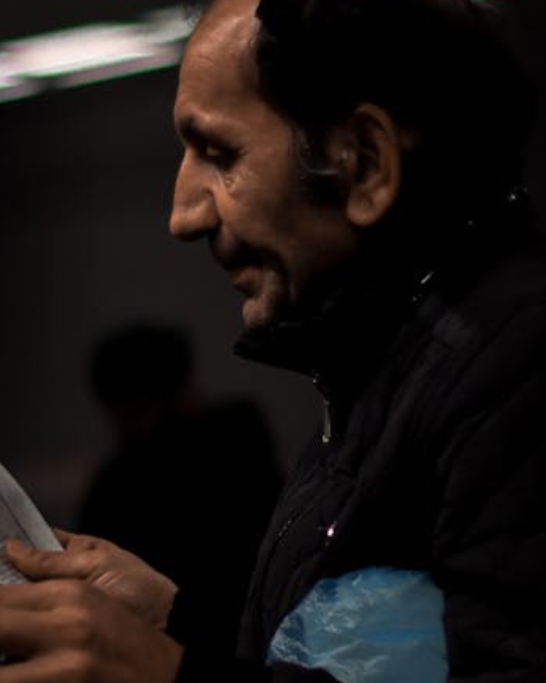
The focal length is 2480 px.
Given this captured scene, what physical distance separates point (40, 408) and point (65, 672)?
44.7ft

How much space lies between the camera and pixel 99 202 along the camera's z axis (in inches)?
568

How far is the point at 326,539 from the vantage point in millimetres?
1436

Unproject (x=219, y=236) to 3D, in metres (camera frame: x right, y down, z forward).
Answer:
(-0.03, -0.06, 1.50)

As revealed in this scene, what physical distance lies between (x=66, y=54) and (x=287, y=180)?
11654mm

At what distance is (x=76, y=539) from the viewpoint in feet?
5.76

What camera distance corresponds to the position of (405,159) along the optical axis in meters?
1.44

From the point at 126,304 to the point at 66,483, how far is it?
1.09 m

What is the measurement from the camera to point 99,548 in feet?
5.61

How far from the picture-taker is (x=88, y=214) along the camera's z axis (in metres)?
14.5

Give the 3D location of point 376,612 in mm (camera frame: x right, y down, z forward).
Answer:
(56, 147, 1353)

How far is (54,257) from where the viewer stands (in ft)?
48.4

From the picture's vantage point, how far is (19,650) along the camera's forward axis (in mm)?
1216

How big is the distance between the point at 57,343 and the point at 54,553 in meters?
13.2

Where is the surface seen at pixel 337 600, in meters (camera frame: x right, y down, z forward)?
(0.04, 0.14, 1.38)

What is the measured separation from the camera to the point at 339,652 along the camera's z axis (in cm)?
136
